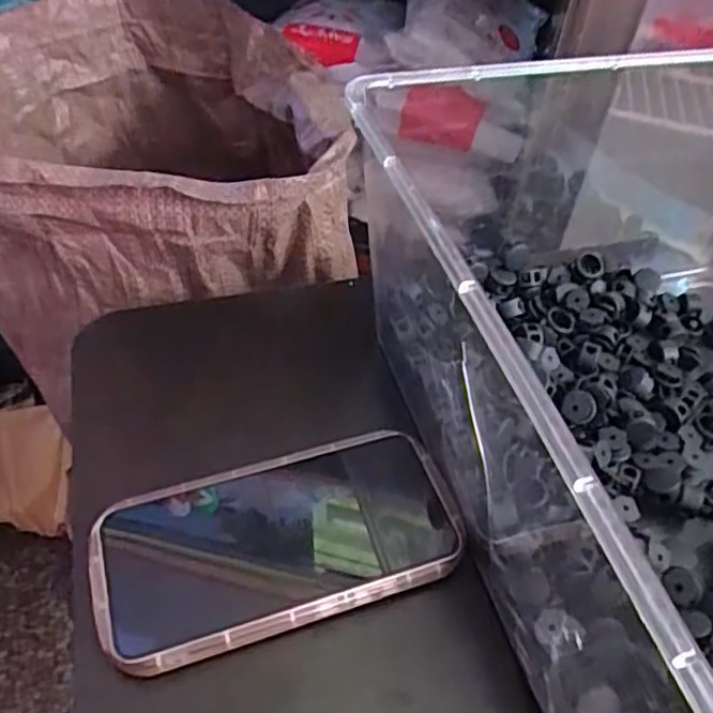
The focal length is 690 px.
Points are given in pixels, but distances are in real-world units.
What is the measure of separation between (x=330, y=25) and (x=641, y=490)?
2.360 ft

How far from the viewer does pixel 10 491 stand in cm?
102.5

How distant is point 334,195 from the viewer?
469 mm

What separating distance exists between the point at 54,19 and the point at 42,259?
0.29 metres

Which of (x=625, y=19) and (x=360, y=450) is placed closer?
(x=360, y=450)

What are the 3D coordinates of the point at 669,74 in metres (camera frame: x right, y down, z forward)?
(0.315, -0.283, 0.689)

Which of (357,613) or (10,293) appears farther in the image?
(10,293)

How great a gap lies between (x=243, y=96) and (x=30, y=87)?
0.22 metres

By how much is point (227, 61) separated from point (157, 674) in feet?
1.84

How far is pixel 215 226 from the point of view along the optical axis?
1.456 ft

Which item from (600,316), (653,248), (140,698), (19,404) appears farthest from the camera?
(19,404)

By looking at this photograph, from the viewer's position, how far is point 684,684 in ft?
0.48

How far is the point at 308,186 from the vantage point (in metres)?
0.43

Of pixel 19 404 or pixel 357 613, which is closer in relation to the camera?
pixel 357 613

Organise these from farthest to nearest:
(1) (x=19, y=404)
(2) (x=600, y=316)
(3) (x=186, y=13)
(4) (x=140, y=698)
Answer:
(1) (x=19, y=404), (3) (x=186, y=13), (2) (x=600, y=316), (4) (x=140, y=698)

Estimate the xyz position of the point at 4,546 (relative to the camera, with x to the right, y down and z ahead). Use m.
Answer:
(-0.561, 0.303, 1.095)

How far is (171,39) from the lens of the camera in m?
0.69

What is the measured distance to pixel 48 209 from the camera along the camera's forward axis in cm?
45.4

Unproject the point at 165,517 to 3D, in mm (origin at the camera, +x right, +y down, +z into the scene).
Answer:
(-88, 74, 317)

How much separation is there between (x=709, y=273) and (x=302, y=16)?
2.071 feet

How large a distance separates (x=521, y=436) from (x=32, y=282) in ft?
1.30

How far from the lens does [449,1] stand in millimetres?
781

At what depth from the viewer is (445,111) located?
0.77m
